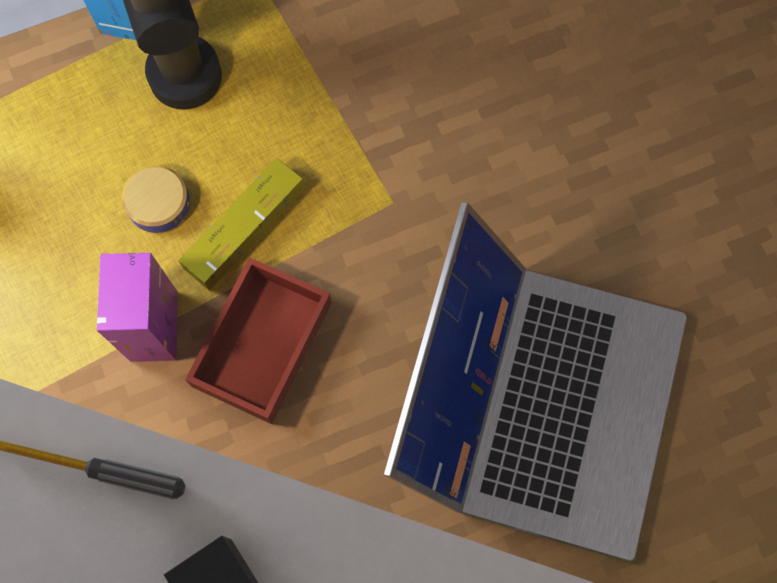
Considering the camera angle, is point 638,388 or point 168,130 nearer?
point 638,388

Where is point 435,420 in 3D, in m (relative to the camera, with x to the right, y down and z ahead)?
(0.054, 0.147, 1.221)

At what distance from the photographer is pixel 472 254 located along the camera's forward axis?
4.118ft

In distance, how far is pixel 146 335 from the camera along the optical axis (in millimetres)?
1242

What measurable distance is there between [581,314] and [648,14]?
1.495ft

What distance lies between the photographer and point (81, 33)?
150.4 centimetres

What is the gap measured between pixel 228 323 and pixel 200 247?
104 mm

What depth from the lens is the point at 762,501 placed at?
1322 mm

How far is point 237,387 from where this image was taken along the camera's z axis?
53.55 inches

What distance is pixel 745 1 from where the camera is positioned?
1.515m

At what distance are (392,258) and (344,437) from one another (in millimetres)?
244

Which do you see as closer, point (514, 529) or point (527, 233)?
point (514, 529)

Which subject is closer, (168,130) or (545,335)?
(545,335)

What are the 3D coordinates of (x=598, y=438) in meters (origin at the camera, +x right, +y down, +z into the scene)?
(0.260, 0.182, 1.332)

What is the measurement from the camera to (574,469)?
1.320 metres

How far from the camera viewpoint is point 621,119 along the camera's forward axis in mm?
1465

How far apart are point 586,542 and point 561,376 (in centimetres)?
20.5
